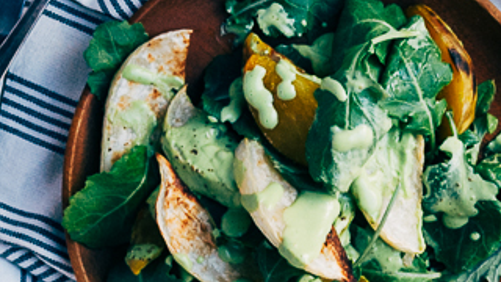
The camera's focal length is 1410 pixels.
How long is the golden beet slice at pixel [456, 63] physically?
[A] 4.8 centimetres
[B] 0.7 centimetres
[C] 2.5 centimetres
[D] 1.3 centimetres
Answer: [A] 4.8 centimetres
